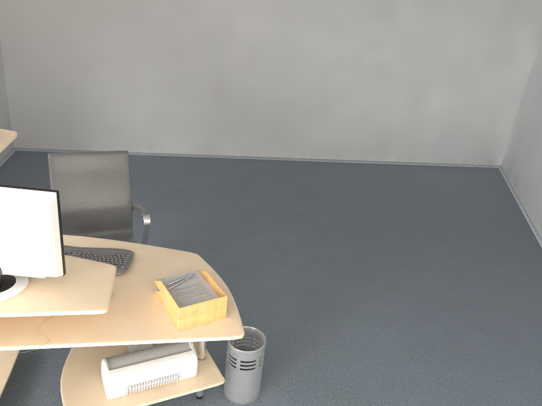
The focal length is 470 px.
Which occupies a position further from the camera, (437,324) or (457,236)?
(457,236)

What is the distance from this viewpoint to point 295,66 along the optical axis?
614 centimetres

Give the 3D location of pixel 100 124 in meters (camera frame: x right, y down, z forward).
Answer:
(-2.17, -1.00, 5.98)

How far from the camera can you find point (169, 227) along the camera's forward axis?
14.5 feet

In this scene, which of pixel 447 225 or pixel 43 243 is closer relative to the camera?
pixel 43 243

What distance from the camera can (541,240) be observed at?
4.92 meters

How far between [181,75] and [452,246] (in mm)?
3784

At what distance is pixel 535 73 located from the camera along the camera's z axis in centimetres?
647

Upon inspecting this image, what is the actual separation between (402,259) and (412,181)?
2.30 meters

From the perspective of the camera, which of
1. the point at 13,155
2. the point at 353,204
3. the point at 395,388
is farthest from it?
the point at 13,155

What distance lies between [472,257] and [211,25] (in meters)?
3.99

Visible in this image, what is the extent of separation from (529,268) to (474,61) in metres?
3.43

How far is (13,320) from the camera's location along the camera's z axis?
1.95 meters

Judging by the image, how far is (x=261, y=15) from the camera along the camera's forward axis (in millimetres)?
5804

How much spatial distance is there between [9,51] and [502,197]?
6306 mm

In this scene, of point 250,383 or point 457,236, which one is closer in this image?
point 250,383

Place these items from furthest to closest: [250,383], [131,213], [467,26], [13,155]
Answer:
[467,26] > [13,155] > [131,213] > [250,383]

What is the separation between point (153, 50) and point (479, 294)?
14.8 feet

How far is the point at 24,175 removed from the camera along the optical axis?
17.0 ft

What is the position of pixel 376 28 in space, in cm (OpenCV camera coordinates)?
(138, -229, 613)

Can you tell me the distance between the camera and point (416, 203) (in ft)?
18.4

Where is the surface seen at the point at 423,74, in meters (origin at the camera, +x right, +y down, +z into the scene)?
(2.11, -1.79, 6.51)

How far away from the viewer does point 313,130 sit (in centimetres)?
655
